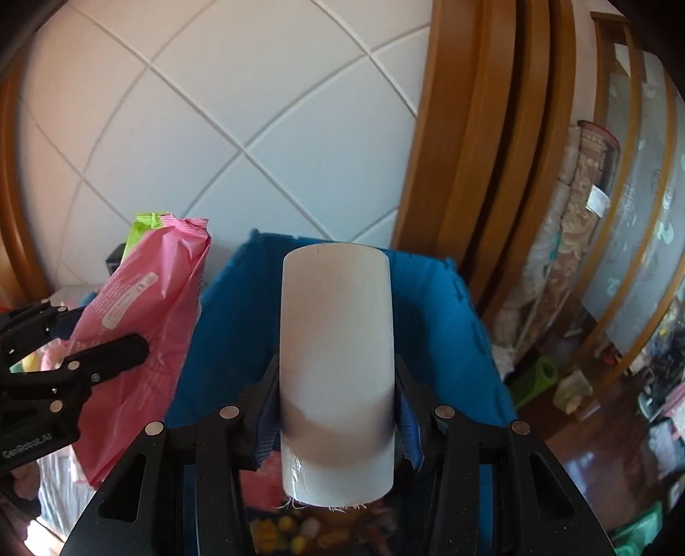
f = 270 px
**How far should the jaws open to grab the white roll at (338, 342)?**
4.3 centimeters

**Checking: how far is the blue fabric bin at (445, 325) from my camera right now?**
45.4 centimeters

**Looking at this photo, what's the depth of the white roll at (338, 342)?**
8.8 centimeters

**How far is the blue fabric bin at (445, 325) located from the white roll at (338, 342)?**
41.7 centimeters

